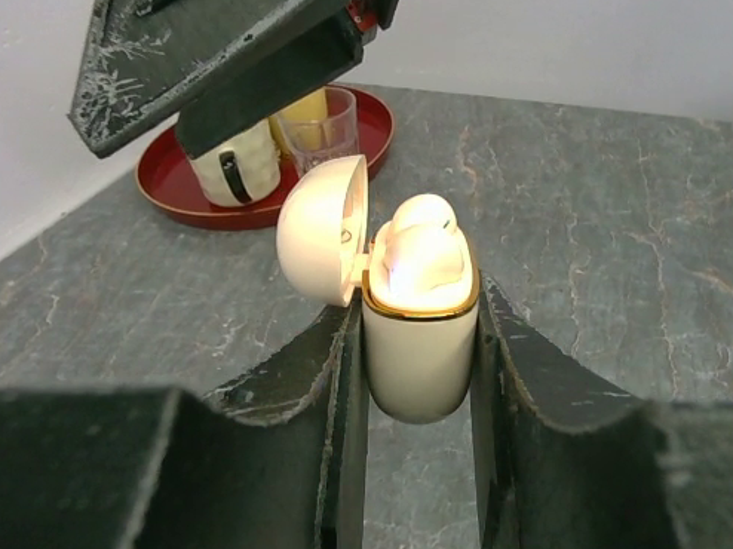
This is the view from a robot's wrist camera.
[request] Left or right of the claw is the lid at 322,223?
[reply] Left
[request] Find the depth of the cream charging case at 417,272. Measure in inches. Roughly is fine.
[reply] ~4 inches
